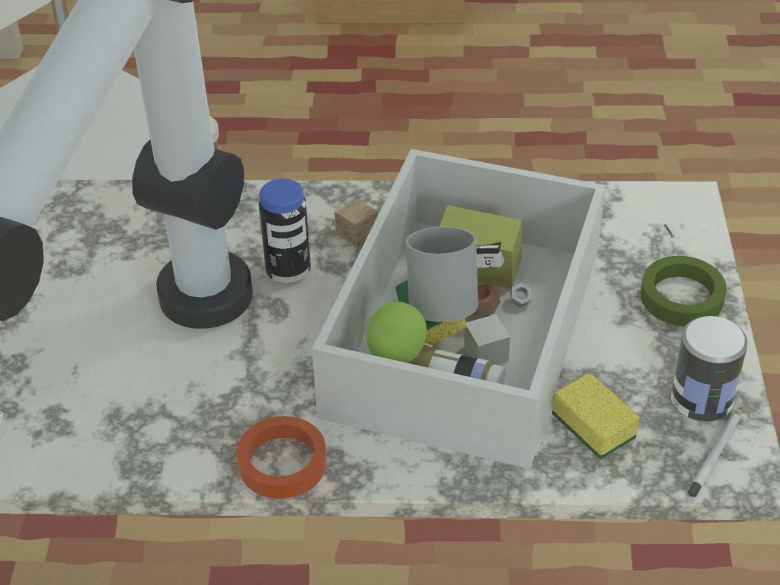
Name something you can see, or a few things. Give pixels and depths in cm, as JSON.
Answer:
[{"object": "block", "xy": [355, 222], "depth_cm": 181.0}, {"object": "nut", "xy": [487, 300], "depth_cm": 169.9}]

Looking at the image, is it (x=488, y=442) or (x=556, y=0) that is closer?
(x=488, y=442)

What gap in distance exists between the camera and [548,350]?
1529mm

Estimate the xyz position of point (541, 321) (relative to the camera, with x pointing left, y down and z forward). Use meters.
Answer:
(-0.193, 0.036, 1.726)

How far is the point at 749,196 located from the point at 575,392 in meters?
1.580

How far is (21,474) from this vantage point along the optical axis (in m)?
1.565

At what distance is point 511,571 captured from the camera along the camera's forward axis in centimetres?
232.5

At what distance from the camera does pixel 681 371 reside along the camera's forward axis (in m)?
1.577

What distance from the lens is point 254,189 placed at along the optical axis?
1926 mm

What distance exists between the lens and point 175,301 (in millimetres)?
1716

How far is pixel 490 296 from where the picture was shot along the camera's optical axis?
170.4 cm

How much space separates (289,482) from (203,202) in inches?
13.33

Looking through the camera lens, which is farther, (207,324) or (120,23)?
(207,324)

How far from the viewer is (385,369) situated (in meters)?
1.520

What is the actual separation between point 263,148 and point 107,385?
1.577 metres

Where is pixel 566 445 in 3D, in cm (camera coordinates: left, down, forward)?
(-20.5, 17.8, 158.5)

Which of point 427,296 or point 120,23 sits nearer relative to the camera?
point 120,23

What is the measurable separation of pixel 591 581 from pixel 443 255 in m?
0.959
